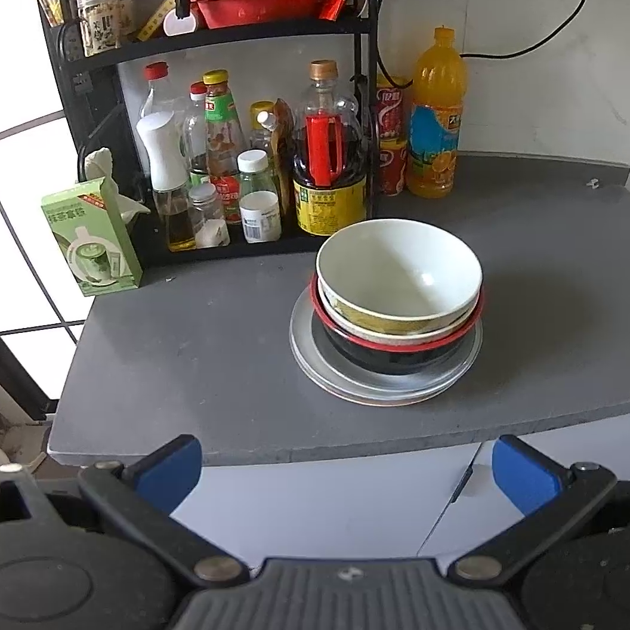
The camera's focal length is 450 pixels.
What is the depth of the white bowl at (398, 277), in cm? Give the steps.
Real span ≈ 15.4 cm
Edges: (318, 276), (481, 276)
Span in the image = 481 − 318 = 163 px
Distance = focal length × real span / span in the image = 450 × 15.4 / 163 = 42.5 cm
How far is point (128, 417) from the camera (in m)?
0.45
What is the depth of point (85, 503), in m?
0.08
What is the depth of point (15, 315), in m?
0.95
